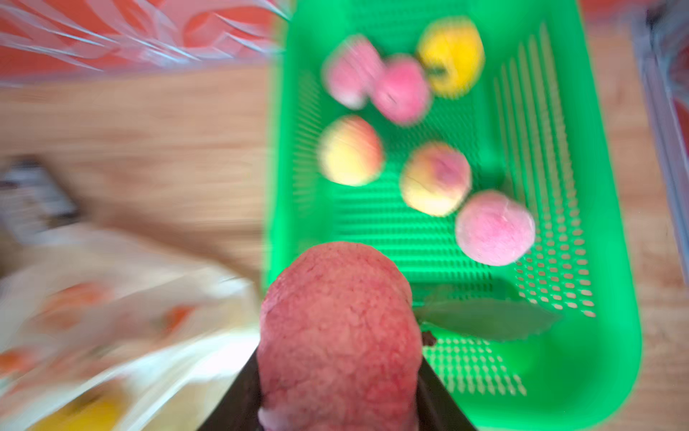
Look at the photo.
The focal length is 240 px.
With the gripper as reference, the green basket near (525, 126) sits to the right.
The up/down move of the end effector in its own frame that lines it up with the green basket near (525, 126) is 2 inches up.
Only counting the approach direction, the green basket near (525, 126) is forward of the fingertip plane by 7 inches.
